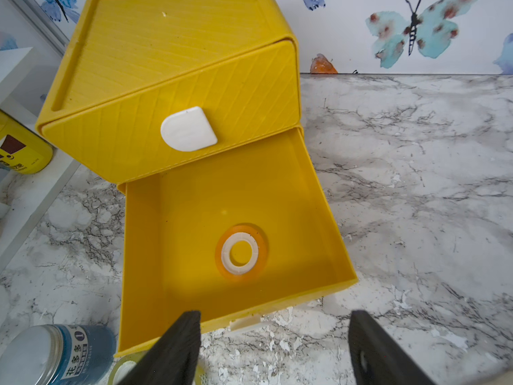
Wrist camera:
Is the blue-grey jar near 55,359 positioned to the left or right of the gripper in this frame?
Easy: left.
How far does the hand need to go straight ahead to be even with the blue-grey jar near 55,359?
71 millimeters from the fingertips.
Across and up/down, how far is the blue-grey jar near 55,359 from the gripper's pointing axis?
It's 214 millimeters left and 150 millimeters down.
